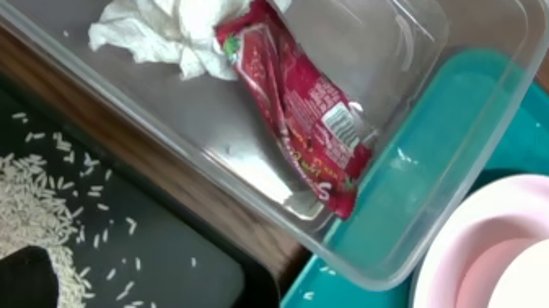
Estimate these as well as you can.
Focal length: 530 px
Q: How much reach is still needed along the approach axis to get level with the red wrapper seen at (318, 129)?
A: 20.8 centimetres.
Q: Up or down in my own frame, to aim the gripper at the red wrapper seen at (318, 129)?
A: Down.
